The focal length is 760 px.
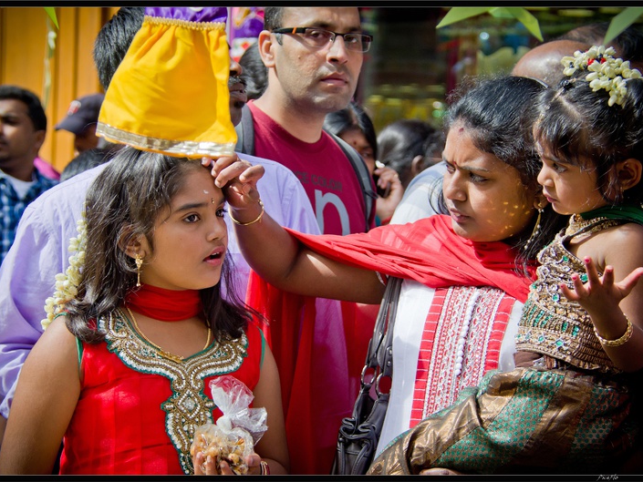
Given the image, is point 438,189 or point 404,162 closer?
point 438,189

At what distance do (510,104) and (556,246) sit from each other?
0.46m

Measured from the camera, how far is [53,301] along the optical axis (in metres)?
2.08

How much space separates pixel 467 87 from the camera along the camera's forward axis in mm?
2419

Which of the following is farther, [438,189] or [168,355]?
[438,189]

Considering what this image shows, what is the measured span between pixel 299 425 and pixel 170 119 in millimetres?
1080

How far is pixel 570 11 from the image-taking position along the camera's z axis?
755 cm

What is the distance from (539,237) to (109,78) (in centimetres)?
155

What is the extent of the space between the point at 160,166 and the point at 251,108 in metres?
1.15

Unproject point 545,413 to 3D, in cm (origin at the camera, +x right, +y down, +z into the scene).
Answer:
(53, 41, 180)

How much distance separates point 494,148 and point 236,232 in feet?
2.60

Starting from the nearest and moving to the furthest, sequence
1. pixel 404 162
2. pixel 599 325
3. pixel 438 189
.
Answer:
pixel 599 325 → pixel 438 189 → pixel 404 162

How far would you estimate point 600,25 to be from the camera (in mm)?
3756

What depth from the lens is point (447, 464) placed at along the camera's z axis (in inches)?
73.8

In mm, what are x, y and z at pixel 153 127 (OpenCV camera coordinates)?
(-434, -295, 1962)

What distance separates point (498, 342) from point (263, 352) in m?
0.67

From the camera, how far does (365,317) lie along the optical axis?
2.68m

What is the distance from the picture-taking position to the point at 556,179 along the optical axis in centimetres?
196

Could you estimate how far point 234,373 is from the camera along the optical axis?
2110 mm

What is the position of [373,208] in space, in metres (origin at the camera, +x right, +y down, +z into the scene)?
(0.24, -0.15, 3.54)

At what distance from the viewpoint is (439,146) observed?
414 cm

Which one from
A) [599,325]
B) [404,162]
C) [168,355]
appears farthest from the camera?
[404,162]
